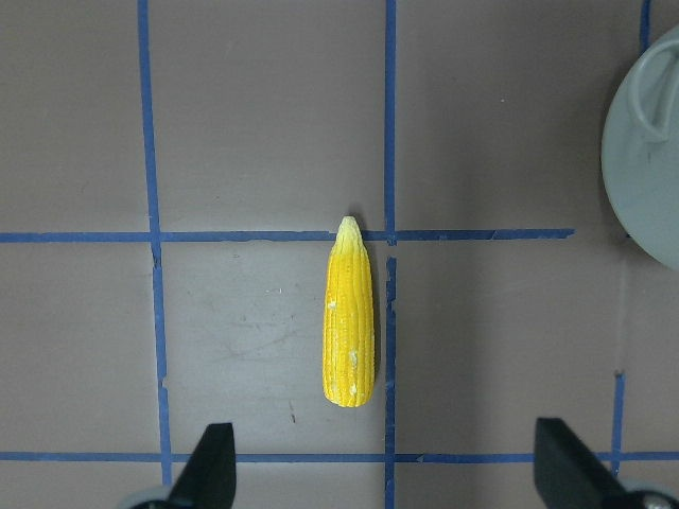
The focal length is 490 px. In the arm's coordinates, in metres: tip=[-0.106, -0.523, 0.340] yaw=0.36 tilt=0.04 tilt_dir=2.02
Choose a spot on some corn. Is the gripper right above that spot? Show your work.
Corn: pixel (347, 317)
Spot straight below the gripper: (359, 293)
Offset right in the picture ≈ -0.012 m
Offset up in the picture ≈ -0.021 m
Picture right, in the arm's axes = (cos(yaw), sin(yaw)) = (cos(0.36), sin(0.36)) = (0.936, 0.352)
Picture up, in the arm's axes = (-sin(yaw), cos(yaw)) = (-0.352, 0.936)
Move = offset right × picture right + offset up × picture up = -0.012 × (0.936, 0.352) + (-0.021) × (-0.352, 0.936) = (-0.004, -0.024) m
New position = tip + move = (-0.106, -0.523) + (-0.004, -0.024) = (-0.110, -0.547) m
Length of the move = √((-0.004)² + (-0.024)²) = 0.024 m
Lined up (within 0.02 m)? 0.024 ≥ 0.02, so no
